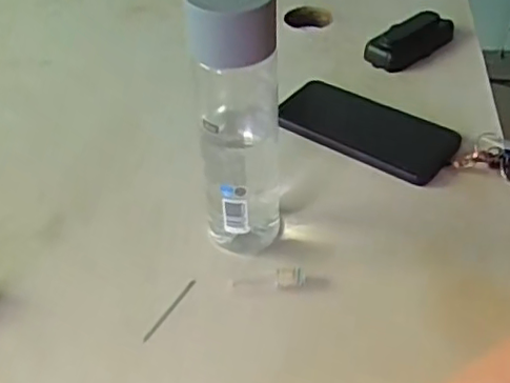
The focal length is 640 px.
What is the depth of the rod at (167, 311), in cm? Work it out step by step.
Edge pixels: (195, 279), (143, 342)
Actual size ≈ 5.8 cm
Apparent size = √((195 - 143)² + (342 - 279)²) = 82 px
Depth = focal length · actual size / apparent size = 640 · 5.8 / 82 = 45.3 cm
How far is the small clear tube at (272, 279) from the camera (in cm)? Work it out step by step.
Edge pixels: (230, 283), (305, 276)
Actual size ≈ 5.5 cm
Apparent size = √((305 - 230)² + (283 - 276)²) = 75 px
Depth = focal length · actual size / apparent size = 640 · 5.5 / 75 = 46.9 cm
